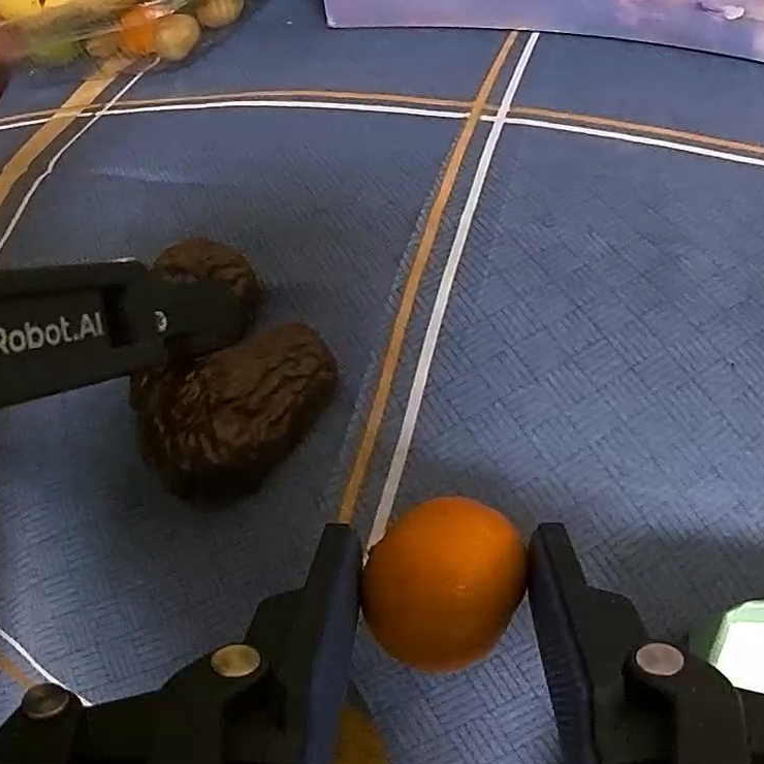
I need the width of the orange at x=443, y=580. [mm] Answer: The orange at x=443, y=580 measures 27 millimeters across.
